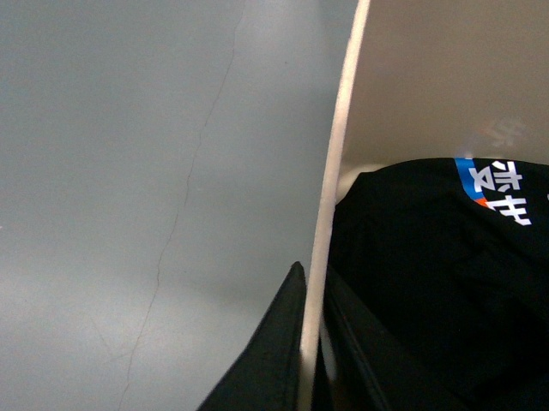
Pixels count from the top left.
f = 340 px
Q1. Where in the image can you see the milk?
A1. Milk not visible.

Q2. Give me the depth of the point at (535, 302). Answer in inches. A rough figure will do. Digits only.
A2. 9

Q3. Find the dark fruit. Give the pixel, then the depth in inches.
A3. No dark fruit in view.

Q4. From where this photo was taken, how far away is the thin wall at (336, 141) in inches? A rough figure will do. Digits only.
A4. 3

